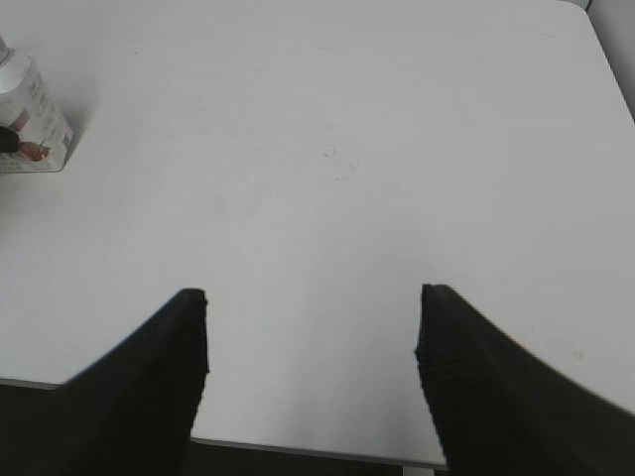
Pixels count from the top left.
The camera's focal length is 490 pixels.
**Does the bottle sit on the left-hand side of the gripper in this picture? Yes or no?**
yes

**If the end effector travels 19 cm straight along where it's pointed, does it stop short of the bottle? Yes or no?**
yes

